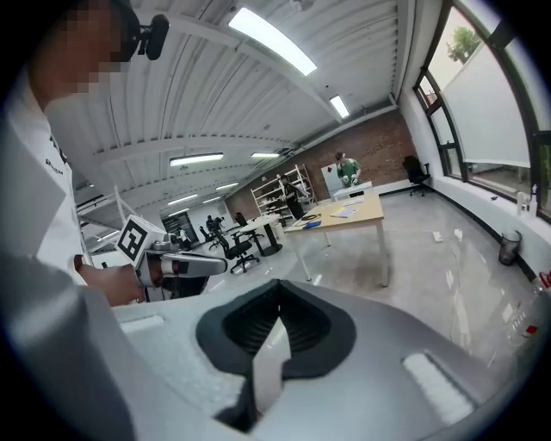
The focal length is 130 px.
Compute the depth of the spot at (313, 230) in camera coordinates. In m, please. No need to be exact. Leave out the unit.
1.2

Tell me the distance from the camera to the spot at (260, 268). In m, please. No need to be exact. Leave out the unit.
2.3

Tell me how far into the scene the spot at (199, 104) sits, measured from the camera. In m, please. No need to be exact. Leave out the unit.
1.4

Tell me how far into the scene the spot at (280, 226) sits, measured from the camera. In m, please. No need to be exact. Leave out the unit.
3.6

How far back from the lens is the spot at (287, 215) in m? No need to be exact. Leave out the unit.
5.5

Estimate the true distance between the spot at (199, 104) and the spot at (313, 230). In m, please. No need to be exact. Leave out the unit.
2.3

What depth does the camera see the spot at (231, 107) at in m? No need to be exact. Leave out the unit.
1.7

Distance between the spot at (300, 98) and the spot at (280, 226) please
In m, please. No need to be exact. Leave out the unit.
3.0

